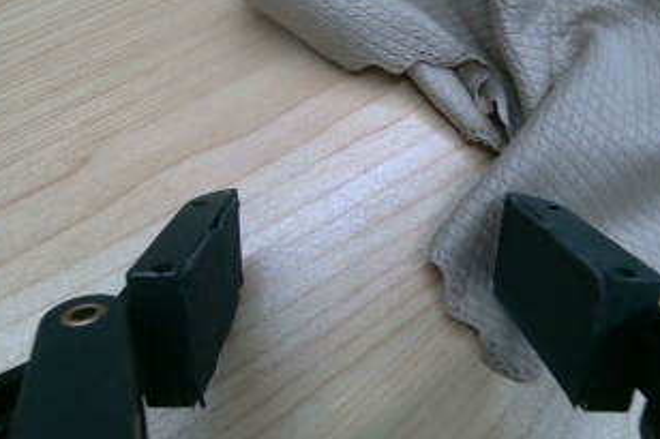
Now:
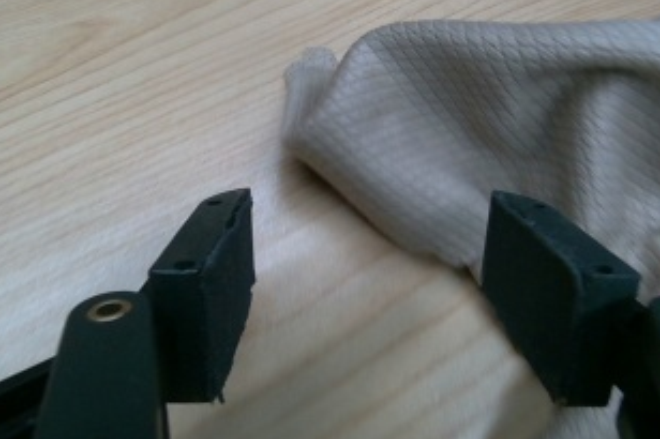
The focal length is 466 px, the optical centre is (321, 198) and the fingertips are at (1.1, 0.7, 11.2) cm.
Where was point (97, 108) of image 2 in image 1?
[85, 1]
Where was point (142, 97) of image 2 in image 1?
out of view
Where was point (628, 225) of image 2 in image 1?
[554, 13]
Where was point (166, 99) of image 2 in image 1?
out of view
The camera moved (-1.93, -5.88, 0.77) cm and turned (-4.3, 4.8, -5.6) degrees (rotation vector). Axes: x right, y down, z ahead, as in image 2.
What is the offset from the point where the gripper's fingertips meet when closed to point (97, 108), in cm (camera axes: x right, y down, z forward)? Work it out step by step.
In image 1: (85, 1)
Lens distortion: small
Corrected for the turn = (85, 1) rotated by (4.3, -4.8, 5.6) degrees = (48, -79)
Disparity in y = -79 - 108 = -187 px
Pixels from centre = -79 - 198 = -277 px
Depth = (focal length * move down - pixels from centre * move ahead) / disparity = (466 * (-5.88) - (-277) * 0.77) / (-187) = (-2740.08 - (-213.29)) / (-187) = -2526.79 / (-187) = 13.5 cm
Right of the camera = (x - centre x) * depth / focal length = (97 - 321) * 13.5 / 466 = -6.5 cm
Down from the camera = (y - centre y) * depth / focal length = (108 - 198) * 13.5 / 466 = -2.6 cm
Offset = (right, down, depth) - fingertips = (-6.5, -2.6, 13.5) - (1.1, 0.7, 11.2) = (-7.6, -3.3, 2.3) cm
Between the fingers? no
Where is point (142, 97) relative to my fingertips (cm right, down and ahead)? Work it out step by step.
In image 1: out of view, so can't triangulate
Depth by eye: about 13.8 cm
Right of the camera = (x - centre x) * depth / focal length = (142 - 321) * 13.8 / 466 = -5.3 cm
Down from the camera = (y - centre y) * depth / focal length = (97 - 198) * 13.8 / 466 = -3.0 cm
Offset = (right, down, depth) - fingertips = (-5.3, -3.0, 13.8) - (1.1, 0.7, 11.2) = (-6.4, -3.7, 2.6) cm
Between the fingers? no
